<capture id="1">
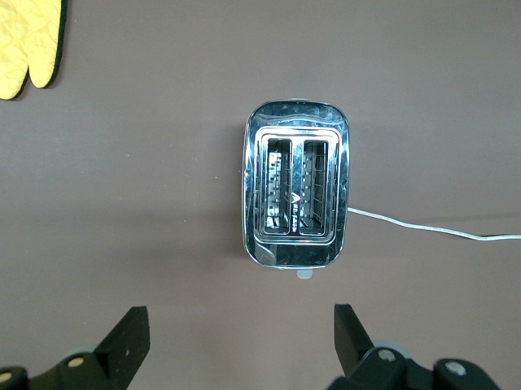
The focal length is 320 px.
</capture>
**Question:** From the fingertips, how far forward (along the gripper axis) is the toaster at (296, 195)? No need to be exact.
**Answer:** Approximately 13in

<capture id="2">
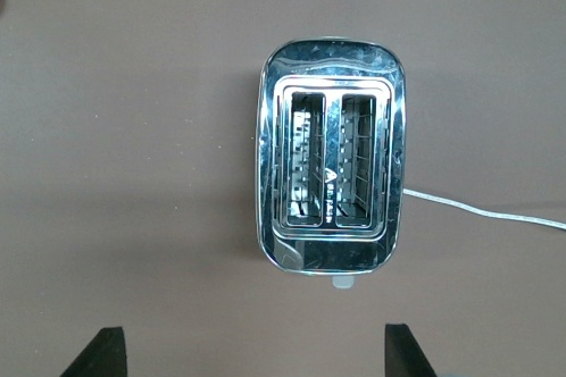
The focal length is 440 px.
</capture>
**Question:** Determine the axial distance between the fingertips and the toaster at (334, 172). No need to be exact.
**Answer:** Approximately 13in

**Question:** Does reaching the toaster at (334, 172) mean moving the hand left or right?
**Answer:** Right

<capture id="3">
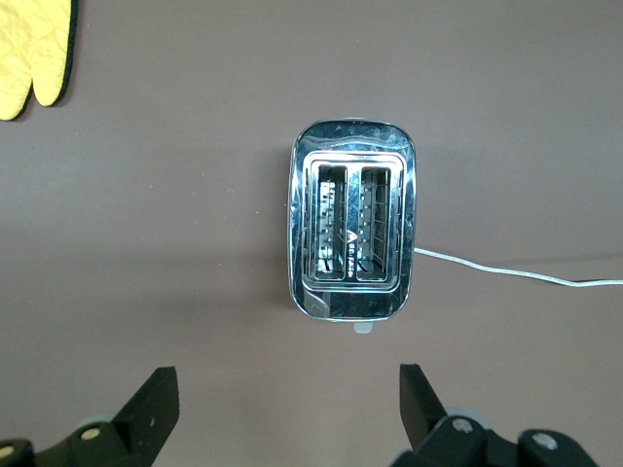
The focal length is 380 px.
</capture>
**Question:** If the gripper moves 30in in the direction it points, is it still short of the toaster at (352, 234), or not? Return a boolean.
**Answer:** False

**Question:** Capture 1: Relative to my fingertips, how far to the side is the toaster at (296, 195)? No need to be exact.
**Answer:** Right by 3in

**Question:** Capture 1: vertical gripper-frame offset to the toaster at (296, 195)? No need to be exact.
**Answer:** Up by 1in

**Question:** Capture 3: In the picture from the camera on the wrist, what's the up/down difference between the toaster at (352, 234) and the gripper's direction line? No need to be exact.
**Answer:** Up by 1in

